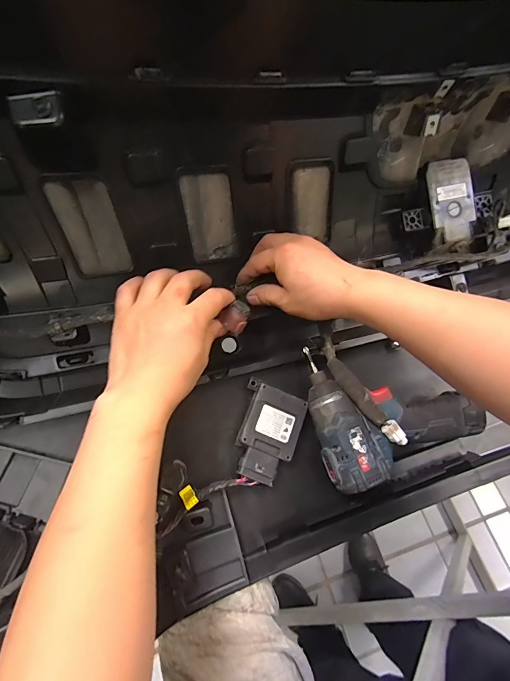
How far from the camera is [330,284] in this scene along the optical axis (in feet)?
1.06

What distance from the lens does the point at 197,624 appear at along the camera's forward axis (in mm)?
305

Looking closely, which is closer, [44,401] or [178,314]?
[178,314]

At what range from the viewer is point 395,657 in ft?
2.90

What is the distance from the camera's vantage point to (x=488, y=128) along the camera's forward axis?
0.41 m

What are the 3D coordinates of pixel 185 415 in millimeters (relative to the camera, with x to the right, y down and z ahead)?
(-71, 76, 354)

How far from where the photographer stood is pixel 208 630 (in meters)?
0.30

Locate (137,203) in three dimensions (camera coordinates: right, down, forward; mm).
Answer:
(-118, -136, 347)

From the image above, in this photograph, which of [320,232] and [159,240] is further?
[320,232]

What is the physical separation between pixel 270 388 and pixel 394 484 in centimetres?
16.6

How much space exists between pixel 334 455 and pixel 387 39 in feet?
1.34

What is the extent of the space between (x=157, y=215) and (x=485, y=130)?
40.0cm

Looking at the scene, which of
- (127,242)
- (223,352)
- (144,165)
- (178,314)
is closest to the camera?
(178,314)

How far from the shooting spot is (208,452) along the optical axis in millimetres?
359

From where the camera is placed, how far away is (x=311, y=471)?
36.4 cm

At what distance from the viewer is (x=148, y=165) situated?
32.8 centimetres

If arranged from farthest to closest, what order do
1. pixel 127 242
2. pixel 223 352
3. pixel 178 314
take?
pixel 223 352 > pixel 127 242 > pixel 178 314

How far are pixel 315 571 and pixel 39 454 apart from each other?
121.5 centimetres

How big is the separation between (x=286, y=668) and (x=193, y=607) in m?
0.10

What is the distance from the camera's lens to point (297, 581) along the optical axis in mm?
1195

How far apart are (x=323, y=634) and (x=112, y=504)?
3.599 ft

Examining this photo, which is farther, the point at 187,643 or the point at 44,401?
the point at 44,401

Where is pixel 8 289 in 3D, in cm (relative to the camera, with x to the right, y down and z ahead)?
(-24.4, -5.0, 34.4)
